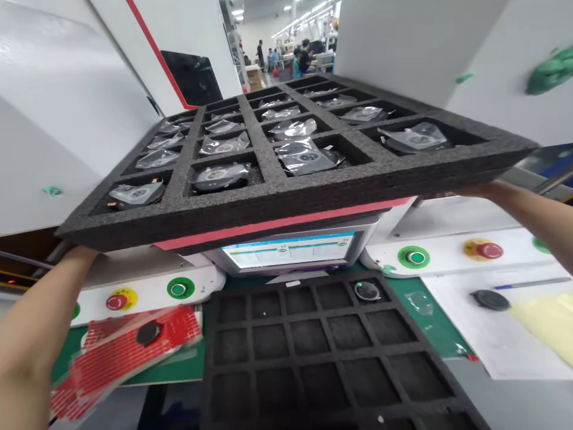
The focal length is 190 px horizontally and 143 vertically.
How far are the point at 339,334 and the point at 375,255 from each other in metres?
0.201

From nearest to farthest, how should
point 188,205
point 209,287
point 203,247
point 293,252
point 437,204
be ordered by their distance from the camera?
point 188,205 < point 203,247 < point 293,252 < point 209,287 < point 437,204

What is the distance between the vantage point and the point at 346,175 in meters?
0.122

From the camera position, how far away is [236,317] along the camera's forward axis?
0.364 meters

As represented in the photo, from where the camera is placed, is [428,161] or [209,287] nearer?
[428,161]

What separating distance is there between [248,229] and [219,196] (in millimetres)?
119

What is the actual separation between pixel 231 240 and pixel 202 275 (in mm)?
222

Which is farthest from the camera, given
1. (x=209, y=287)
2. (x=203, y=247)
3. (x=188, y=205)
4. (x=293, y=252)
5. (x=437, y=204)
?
(x=437, y=204)

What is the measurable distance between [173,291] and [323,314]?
30.3 centimetres

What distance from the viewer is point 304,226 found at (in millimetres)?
264

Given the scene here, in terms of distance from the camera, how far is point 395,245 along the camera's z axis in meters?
0.411

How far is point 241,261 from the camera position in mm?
367

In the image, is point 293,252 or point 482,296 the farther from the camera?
point 482,296

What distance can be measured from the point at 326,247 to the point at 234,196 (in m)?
0.273

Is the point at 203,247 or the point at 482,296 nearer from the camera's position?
the point at 203,247

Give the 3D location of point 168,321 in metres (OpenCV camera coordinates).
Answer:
(-0.237, 0.284, 0.358)

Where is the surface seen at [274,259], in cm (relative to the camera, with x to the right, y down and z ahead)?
(-2.5, 11.7, 37.3)

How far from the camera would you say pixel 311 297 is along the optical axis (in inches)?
15.06

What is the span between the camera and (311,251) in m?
0.358

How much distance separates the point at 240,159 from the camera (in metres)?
0.164

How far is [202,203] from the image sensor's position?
0.116 meters

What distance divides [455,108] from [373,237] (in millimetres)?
292

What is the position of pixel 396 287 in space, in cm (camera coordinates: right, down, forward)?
(22.6, 20.0, 42.3)
